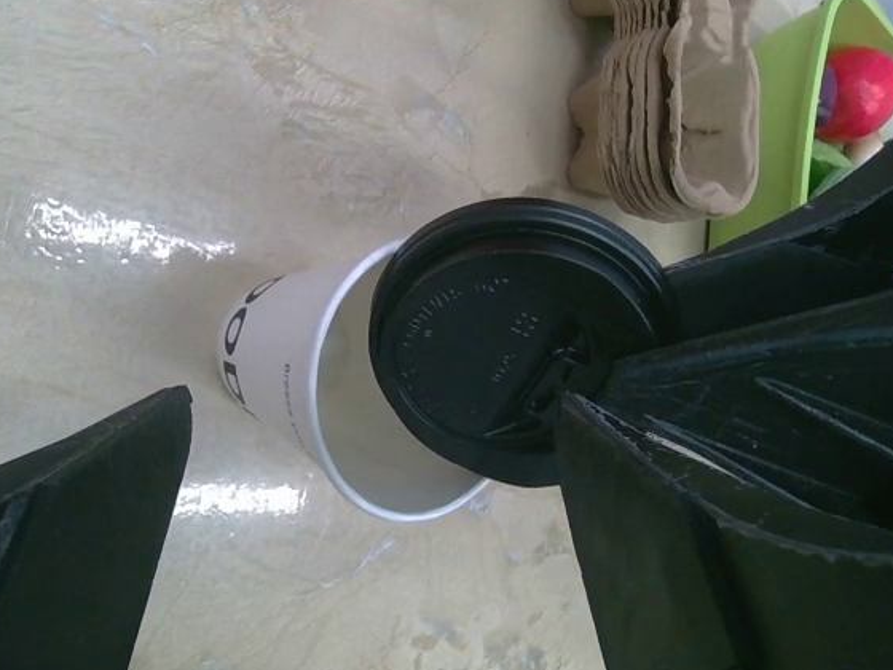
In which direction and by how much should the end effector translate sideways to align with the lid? The left-right offset of the lid with respect to the end effector is 1.4 inches to the right.
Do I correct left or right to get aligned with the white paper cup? With respect to the fingers, the white paper cup is located on the left.
